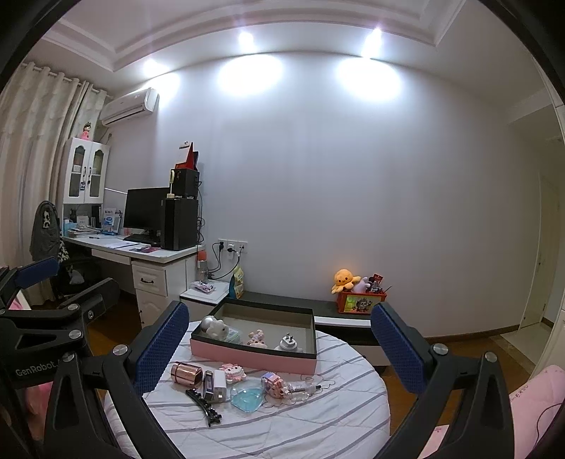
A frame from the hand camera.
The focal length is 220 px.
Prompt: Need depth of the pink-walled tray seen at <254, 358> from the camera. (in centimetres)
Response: 39.4 centimetres

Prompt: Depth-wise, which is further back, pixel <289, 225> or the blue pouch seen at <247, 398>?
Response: pixel <289, 225>

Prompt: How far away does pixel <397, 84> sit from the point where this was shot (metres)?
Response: 1.289 metres

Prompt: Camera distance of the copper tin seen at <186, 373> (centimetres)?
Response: 30.7 centimetres

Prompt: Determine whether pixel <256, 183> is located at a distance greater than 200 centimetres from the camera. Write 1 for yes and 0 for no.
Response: 0

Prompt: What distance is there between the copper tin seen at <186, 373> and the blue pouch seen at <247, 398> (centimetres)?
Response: 11.6 centimetres

